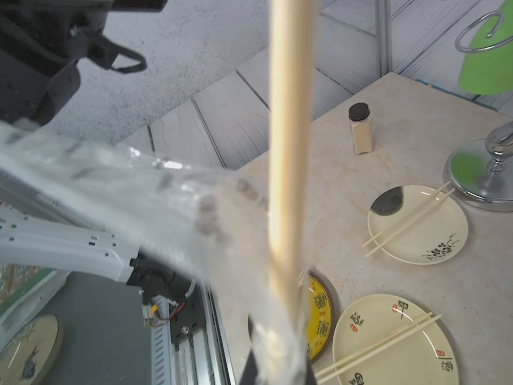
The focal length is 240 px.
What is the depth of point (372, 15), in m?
0.649
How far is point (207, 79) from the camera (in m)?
0.577
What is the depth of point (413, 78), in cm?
68.8
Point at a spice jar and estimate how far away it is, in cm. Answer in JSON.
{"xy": [359, 111], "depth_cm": 50.1}
